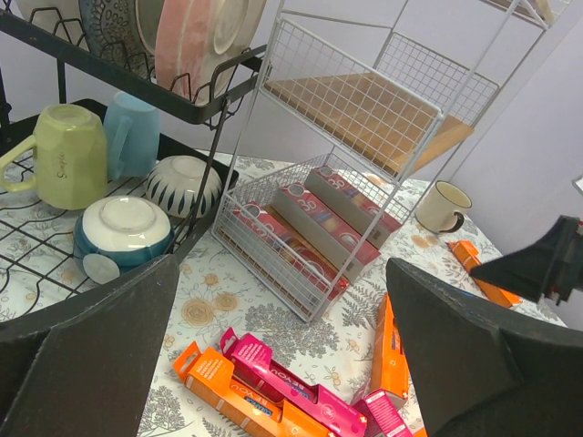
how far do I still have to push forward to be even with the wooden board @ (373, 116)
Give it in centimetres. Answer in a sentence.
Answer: The axial distance from the jaws to the wooden board @ (373, 116) is 23.9 cm.
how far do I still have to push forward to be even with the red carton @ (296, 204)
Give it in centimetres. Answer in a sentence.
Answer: The axial distance from the jaws to the red carton @ (296, 204) is 31.7 cm.
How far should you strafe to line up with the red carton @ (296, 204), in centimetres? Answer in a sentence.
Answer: With respect to the gripper tips, the lateral displacement of the red carton @ (296, 204) is 1.9 cm right.
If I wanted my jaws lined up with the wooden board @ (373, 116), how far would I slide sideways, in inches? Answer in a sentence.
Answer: I need to move sideways to line up with the wooden board @ (373, 116), and the move is 3.7 in right.
